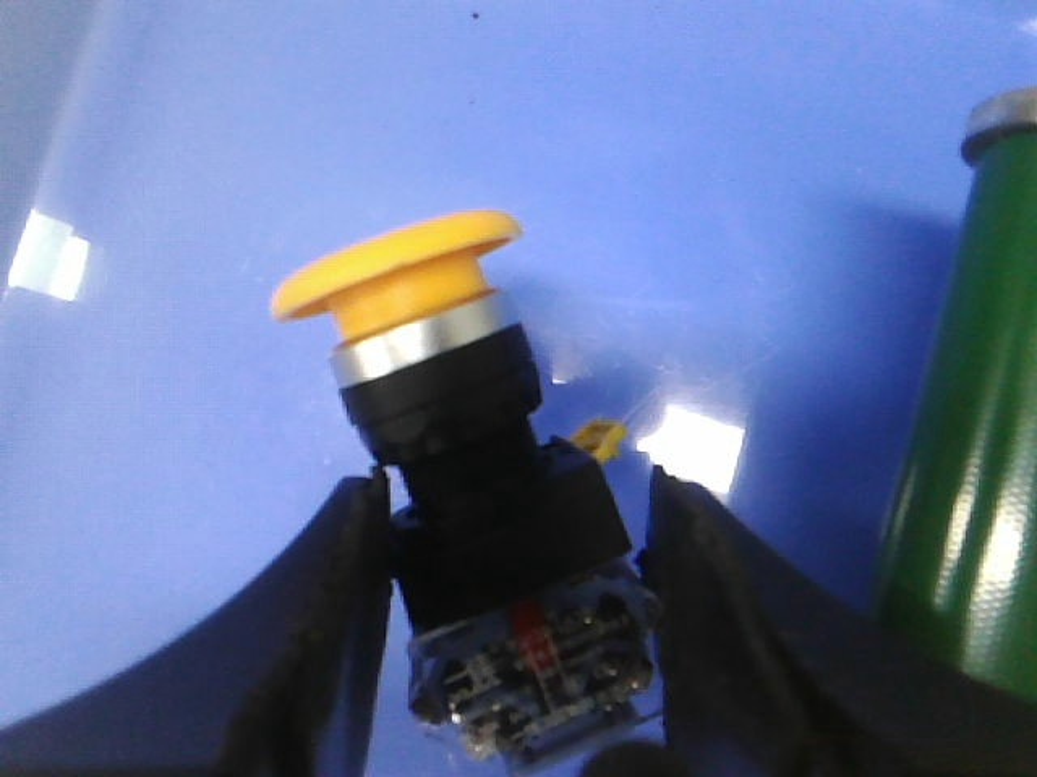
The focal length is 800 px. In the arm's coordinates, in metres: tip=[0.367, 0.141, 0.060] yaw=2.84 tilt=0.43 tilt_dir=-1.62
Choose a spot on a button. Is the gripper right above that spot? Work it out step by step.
Button: at (472, 517)
Spot straight below the gripper: (516, 582)
Offset right in the image ≈ -0.005 m
Offset up in the image ≈ 0.011 m
Image right, in the arm's axes = (cos(yaw), sin(yaw)) = (cos(2.84), sin(2.84)) = (-0.955, 0.297)
Image up, in the arm's axes = (-sin(yaw), cos(yaw)) = (-0.297, -0.955)
Move = offset right * image right + offset up * image up = -0.005 * (-0.955, 0.297) + 0.011 * (-0.297, -0.955) = (0.002, -0.012) m
Target = tip + move = (0.367, 0.141) + (0.002, -0.012) = (0.369, 0.129) m
Distance to move = sqrt(0.002^2 + (-0.012)^2) = 0.012 m
Lined up (within 0.02 m)? 0.012 < 0.02, so yes
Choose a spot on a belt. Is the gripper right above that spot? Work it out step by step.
Belt: at (964, 420)
Spot straight below the gripper: (516, 582)
Offset right in the image ≈ 0.060 m
Offset up in the image ≈ 0.026 m
Image right, in the arm's axes = (cos(yaw), sin(yaw)) = (cos(2.84), sin(2.84)) = (-0.955, 0.297)
Image up, in the arm's axes = (-sin(yaw), cos(yaw)) = (-0.297, -0.955)
Move = offset right * image right + offset up * image up = 0.060 * (-0.955, 0.297) + 0.026 * (-0.297, -0.955) = (-0.065, -0.007) m
Target = tip + move = (0.367, 0.141) + (-0.065, -0.007) = (0.302, 0.134) m
Distance to move = sqrt((-0.065)^2 + (-0.007)^2) = 0.065 m
Lined up (within 0.02 m)? 0.065 >= 0.02, so no
